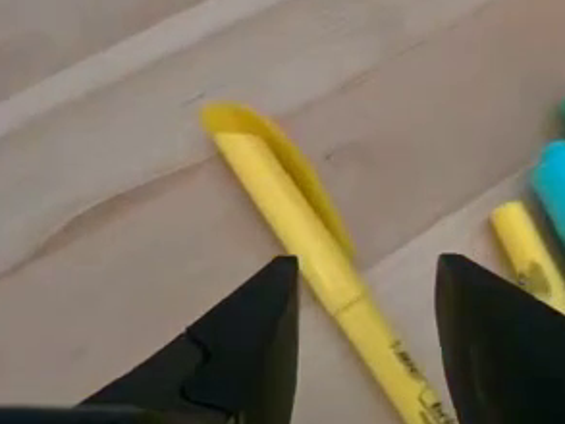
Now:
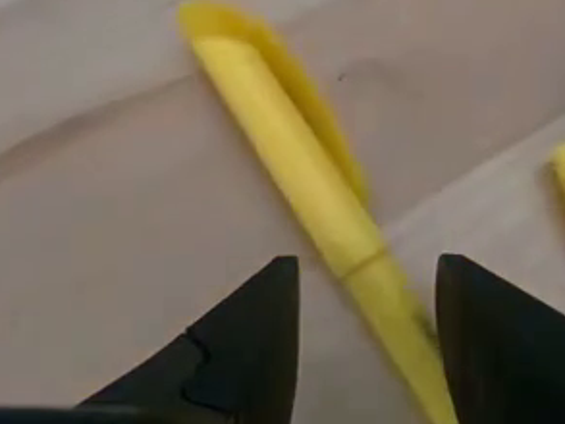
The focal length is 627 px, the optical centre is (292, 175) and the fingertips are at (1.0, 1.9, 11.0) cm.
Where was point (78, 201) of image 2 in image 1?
[126, 262]
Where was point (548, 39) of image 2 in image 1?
[485, 124]
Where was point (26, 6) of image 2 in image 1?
[76, 106]
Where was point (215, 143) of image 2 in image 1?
[232, 213]
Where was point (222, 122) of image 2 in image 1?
[237, 195]
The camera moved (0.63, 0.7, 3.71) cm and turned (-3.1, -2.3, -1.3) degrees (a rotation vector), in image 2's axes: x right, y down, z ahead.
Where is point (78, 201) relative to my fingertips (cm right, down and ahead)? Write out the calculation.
In image 1: (126, 262)
Lens distortion: small
With the camera's turn undone = (126, 262) rotated by (3.1, 2.3, 1.3) degrees = (152, 224)
Parallax in x = 152 - 78 = 74 px
Pixels from centre = 152 - 292 = -140 px
Depth = (focal length × move right - pixels from centre × move ahead) / parallax = (627 × 0.63 - (-140) × 3.71) / 74 = (395.01 - (-519.4)) / 74 = 914.41 / 74 = 12.4 cm
Right of the camera = (x - centre x) × depth / focal length = (78 - 292) × 12.4 / 627 = -4.2 cm
Down from the camera = (y - centre y) × depth / focal length = (201 - 175) × 12.4 / 627 = 0.5 cm
Offset = (right, down, depth) - fingertips = (-4.2, 0.5, 12.4) - (1.0, 1.9, 11.0) = (-5.2, -1.4, 1.4) cm
Would the fingertips close on that exact spot? no
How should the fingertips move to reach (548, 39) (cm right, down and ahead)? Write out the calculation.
In image 1: (485, 124)
Lens distortion: small
With the camera's turn undone = (485, 124) rotated by (3.1, 2.3, 1.3) degrees = (516, 94)
Parallax in y = 94 - 39 = 55 px
Pixels from centre = 94 - 175 = -81 px
Depth = (focal length × move down - pixels from centre × move ahead) / parallax = (627 × 0.7 - (-81) × 3.71) / 55 = (438.9 - (-300.51)) / 55 = 739.41 / 55 = 13.4 cm
Right of the camera = (x - centre x) × depth / focal length = (548 - 292) × 13.4 / 627 = 5.5 cm
Down from the camera = (y - centre y) × depth / focal length = (39 - 175) × 13.4 / 627 = -2.9 cm
Offset = (right, down, depth) - fingertips = (5.5, -2.9, 13.4) - (1.0, 1.9, 11.0) = (4.5, -4.8, 2.4) cm
Would the fingertips close on that exact spot? no
